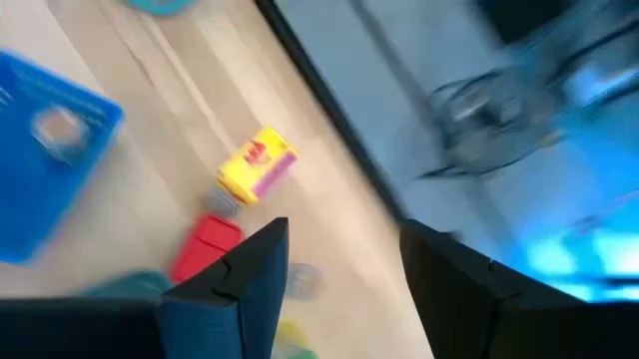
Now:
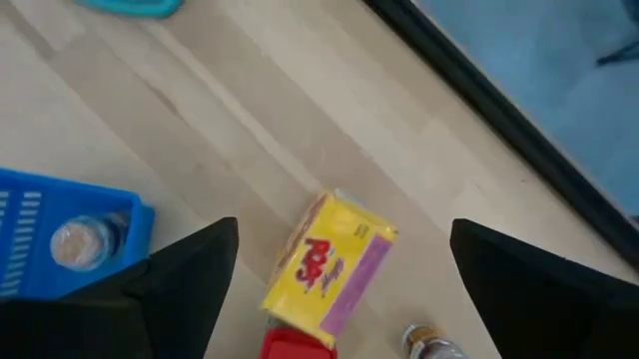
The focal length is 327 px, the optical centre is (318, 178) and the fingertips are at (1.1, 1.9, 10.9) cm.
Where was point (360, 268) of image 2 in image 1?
[279, 164]
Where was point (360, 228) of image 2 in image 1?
[282, 145]
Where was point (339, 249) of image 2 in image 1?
[270, 151]
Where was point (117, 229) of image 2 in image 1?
[95, 128]
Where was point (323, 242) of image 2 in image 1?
[261, 145]
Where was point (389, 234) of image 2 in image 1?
[296, 153]
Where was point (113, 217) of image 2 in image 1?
[93, 120]
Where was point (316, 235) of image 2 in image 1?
[258, 140]
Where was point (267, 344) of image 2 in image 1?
[201, 221]
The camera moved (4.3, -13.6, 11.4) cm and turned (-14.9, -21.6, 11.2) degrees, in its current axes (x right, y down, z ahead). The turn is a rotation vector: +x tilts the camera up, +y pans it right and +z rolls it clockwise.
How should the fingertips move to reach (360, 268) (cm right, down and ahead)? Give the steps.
Match in image 1: (279, 164)
Lens distortion: small
Corrected for the turn = (279, 164) rotated by (14.9, 21.6, -11.2) degrees = (394, 70)
Shift in y = 70 - 268 = -198 px
Pixels from centre = 70 - 178 = -108 px
Depth = (focal length · move down - pixels from centre · move ahead) / shift = (327 · (-13.6) - (-108) · 11.4) / (-198) = (-4447.2 - (-1231.2)) / (-198) = -3216 / (-198) = 16.2 cm
Right of the camera = (x - centre x) · depth / focal length = (360 - 318) · 16.2 / 327 = 2.1 cm
Down from the camera = (y - centre y) · depth / focal length = (268 - 178) · 16.2 / 327 = 4.5 cm
From the fingertips = (right, down, depth) - fingertips = (2.1, 4.5, 16.2) - (1.1, 1.9, 10.9) = (1.0, 2.6, 5.3) cm
Between the fingers? no
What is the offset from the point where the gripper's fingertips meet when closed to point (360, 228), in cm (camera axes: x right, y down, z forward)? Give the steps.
Match in image 1: (282, 145)
Lens distortion: small
Corrected for the turn = (282, 145) rotated by (14.9, 21.6, -11.2) degrees = (394, 48)
Shift in y = 48 - 228 = -180 px
Pixels from centre = 48 - 178 = -130 px
Depth = (focal length · move down - pixels from centre · move ahead) / shift = (327 · (-13.6) - (-130) · 11.4) / (-180) = (-4447.2 - (-1482)) / (-180) = -2965.2 / (-180) = 16.5 cm
Right of the camera = (x - centre x) · depth / focal length = (360 - 318) · 16.5 / 327 = 2.1 cm
Down from the camera = (y - centre y) · depth / focal length = (228 - 178) · 16.5 / 327 = 2.5 cm
From the fingertips = (right, down, depth) - fingertips = (2.1, 2.5, 16.5) - (1.1, 1.9, 10.9) = (1.0, 0.6, 5.6) cm
Between the fingers? no
